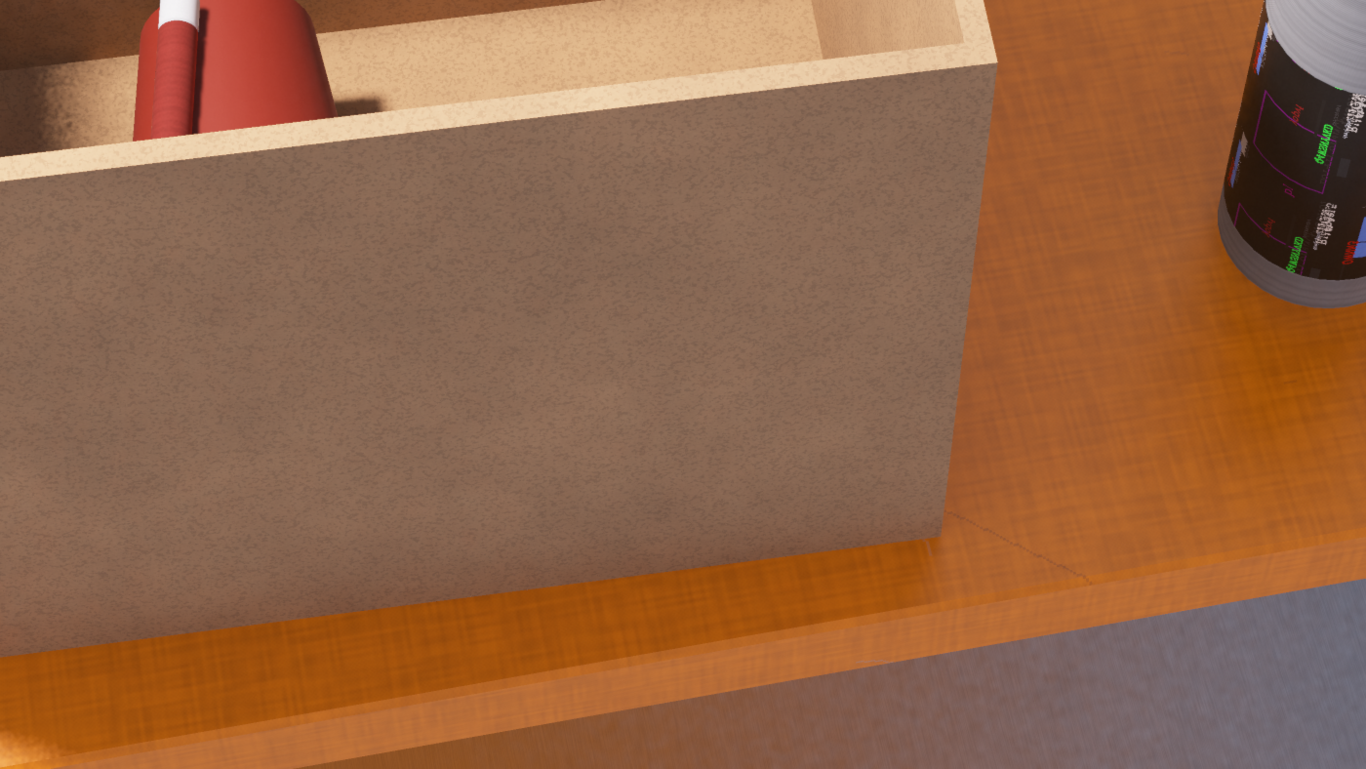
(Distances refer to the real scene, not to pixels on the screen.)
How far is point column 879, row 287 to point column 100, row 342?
The distance is about 7.4 inches.
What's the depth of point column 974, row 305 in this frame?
It's about 40.1 inches away.
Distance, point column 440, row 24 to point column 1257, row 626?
Just about 29.4 inches.
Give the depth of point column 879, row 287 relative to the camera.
Its depth is about 34.0 inches.
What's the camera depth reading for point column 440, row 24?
It's roughly 42.0 inches from the lens.
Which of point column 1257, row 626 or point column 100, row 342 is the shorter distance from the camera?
That's point column 100, row 342.
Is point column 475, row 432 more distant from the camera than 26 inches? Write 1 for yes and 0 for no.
1
